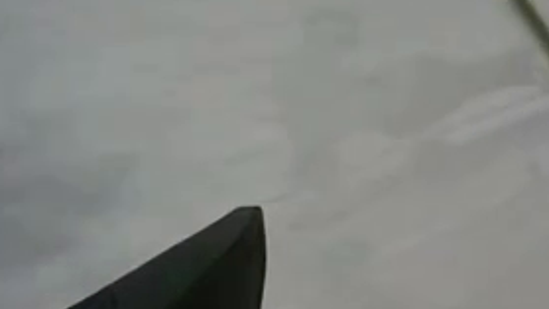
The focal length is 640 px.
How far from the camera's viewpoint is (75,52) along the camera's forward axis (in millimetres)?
165

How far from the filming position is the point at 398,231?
0.742 ft

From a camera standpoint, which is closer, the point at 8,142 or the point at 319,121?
the point at 8,142

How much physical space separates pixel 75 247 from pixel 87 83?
0.132ft

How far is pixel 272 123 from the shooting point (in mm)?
196

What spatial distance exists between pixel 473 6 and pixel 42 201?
0.17 metres

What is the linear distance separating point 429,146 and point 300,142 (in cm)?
5.9

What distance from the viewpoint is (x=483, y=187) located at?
9.84 inches

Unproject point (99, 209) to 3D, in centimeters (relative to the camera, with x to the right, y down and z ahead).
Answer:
(-4.3, 1.4, 17.1)

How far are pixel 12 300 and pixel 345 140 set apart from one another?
104 mm

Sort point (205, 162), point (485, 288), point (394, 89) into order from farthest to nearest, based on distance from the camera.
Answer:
point (485, 288) → point (394, 89) → point (205, 162)

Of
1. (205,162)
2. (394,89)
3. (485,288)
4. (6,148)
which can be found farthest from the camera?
(485,288)

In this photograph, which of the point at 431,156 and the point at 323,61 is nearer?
the point at 323,61

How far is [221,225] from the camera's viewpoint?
3.81 inches

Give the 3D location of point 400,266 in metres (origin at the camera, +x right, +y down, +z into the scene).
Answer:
(0.046, 0.040, 0.228)

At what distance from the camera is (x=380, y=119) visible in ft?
0.72

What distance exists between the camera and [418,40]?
22.6 cm

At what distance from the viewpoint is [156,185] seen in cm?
17.8

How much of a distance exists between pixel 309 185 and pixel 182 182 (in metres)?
0.04

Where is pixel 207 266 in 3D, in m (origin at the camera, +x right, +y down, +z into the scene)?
(-0.008, 0.014, 0.083)

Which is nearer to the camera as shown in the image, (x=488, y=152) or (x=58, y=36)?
(x=58, y=36)

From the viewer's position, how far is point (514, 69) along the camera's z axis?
0.26 metres

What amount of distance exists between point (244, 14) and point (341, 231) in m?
0.08
